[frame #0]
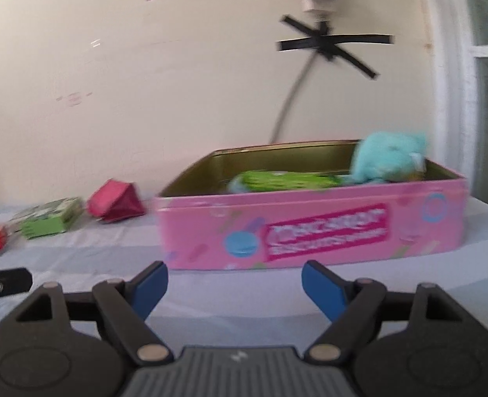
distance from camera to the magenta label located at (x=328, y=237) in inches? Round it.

9

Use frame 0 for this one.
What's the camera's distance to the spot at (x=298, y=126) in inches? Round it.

21

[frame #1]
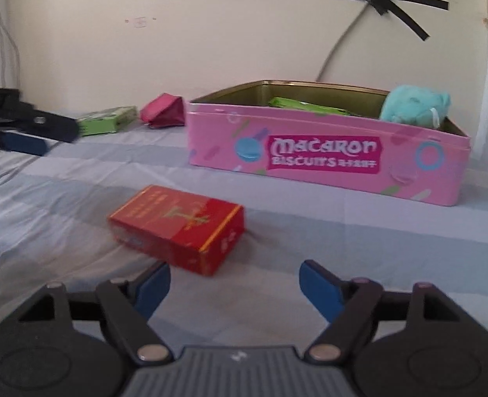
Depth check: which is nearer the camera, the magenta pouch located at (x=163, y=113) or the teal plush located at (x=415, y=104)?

teal plush

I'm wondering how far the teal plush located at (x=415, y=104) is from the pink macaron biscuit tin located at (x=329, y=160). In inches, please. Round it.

6

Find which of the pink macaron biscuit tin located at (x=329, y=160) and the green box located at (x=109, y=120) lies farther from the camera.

green box

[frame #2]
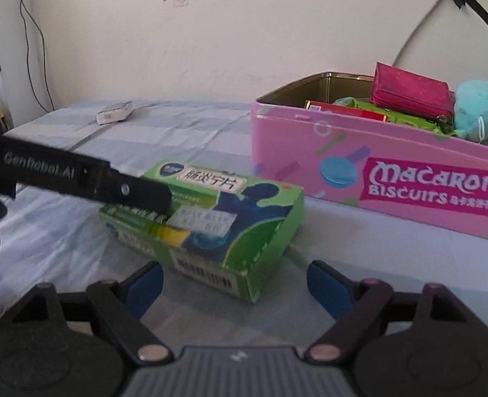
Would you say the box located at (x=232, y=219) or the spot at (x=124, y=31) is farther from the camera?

spot at (x=124, y=31)

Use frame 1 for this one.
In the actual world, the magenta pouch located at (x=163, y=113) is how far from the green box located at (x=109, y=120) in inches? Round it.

4

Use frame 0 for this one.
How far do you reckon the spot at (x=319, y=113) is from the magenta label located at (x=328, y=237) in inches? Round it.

14

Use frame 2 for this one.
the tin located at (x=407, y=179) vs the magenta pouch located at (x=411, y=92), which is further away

magenta pouch

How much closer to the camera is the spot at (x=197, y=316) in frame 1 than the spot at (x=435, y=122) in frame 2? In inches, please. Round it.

4

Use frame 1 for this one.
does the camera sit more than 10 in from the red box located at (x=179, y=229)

No

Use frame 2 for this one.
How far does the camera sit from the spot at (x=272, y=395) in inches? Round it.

2

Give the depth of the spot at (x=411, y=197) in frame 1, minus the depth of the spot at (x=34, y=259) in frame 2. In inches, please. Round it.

3

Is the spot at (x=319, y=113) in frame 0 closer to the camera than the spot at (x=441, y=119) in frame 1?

No

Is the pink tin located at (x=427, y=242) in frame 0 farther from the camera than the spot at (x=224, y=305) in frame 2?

Yes

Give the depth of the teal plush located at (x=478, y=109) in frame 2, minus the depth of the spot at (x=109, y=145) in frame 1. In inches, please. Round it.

-8

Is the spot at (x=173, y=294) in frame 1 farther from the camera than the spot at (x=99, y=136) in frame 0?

No

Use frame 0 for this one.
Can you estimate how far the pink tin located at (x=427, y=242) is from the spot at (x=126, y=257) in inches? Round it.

12

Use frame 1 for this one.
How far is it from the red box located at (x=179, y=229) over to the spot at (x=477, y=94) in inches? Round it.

25

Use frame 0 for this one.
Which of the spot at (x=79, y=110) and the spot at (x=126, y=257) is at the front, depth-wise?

spot at (x=126, y=257)

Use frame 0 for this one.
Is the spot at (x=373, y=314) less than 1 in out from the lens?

No

